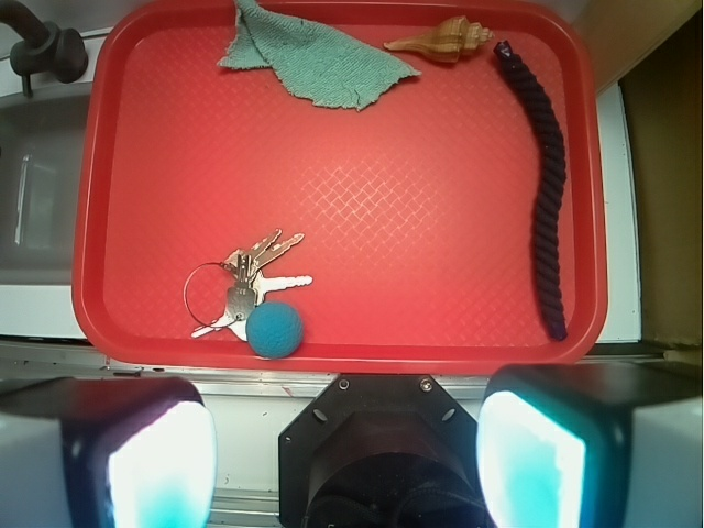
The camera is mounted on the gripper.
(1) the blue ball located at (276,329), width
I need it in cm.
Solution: 4.3 centimetres
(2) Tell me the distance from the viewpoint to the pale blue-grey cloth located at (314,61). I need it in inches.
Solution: 12.2 inches
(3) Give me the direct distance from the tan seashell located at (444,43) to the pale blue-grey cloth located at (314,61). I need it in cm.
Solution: 11.3 centimetres
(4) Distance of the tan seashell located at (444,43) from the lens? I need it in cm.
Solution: 30.0 centimetres
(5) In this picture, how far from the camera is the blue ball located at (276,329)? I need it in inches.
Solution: 10.6 inches
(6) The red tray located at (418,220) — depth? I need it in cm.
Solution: 30.2 centimetres
